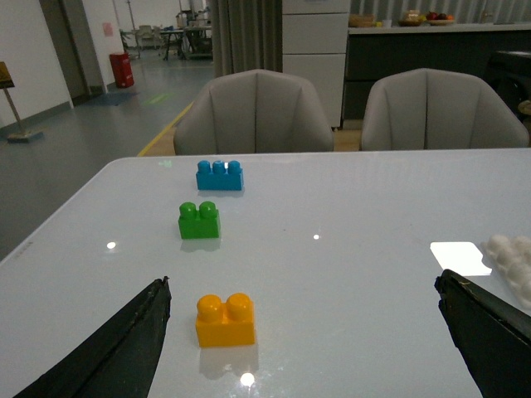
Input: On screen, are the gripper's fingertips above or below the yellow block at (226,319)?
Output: Above
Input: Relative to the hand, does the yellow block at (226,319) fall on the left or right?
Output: left
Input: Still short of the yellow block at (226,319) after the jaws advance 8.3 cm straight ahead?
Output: Yes
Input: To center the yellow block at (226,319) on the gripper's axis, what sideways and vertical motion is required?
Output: Left by 5.1 cm, down by 21.7 cm
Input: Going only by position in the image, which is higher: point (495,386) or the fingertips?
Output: The fingertips
